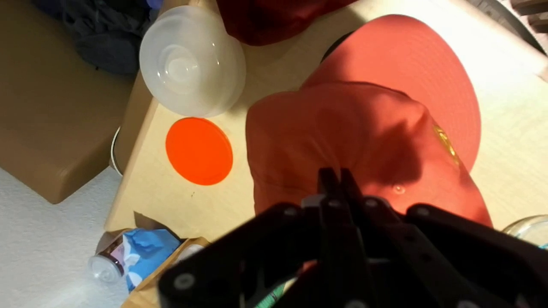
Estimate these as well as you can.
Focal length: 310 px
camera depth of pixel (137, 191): 74 centimeters.
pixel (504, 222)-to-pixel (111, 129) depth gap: 21 centimeters.
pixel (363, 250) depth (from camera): 9 centimeters.
